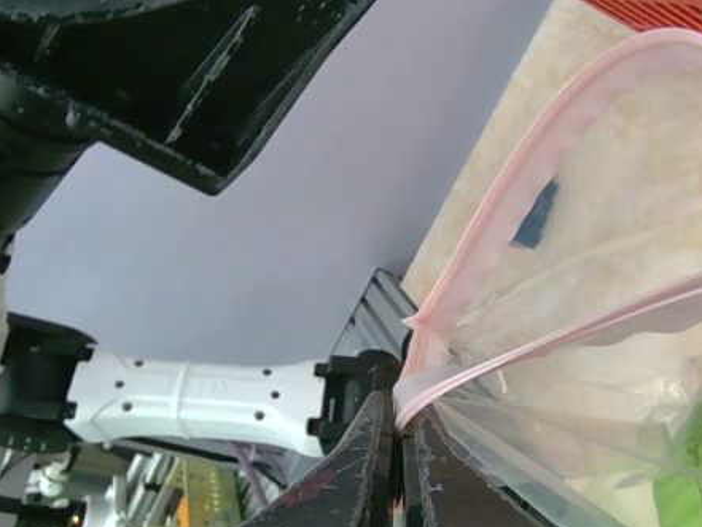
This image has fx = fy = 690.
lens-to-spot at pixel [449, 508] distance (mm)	82
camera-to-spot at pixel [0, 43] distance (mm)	188
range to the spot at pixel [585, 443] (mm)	254
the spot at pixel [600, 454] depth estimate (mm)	250
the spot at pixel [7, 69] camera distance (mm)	190
